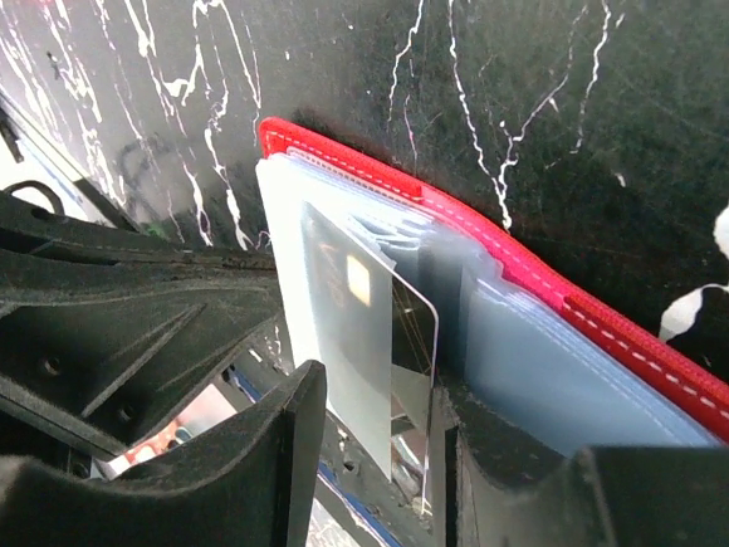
If I wanted my jaws lined up with the red cover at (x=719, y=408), how far would I slide sideways in inches? Round it. Say it as you would aloud.
Right by two inches
